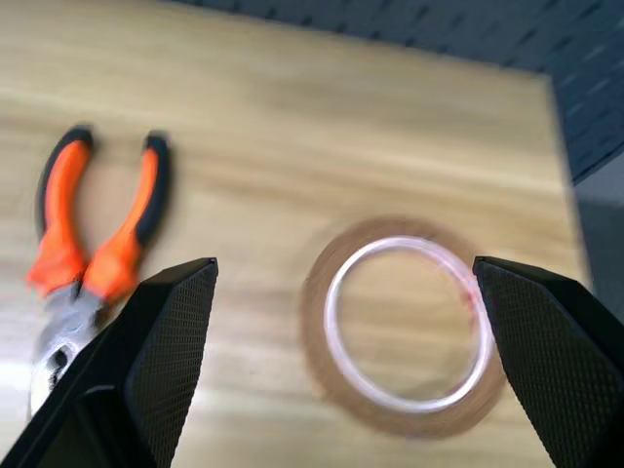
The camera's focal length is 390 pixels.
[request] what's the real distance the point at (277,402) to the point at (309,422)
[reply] 17mm
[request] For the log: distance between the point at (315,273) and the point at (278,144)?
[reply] 82mm
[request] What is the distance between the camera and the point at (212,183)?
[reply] 212mm
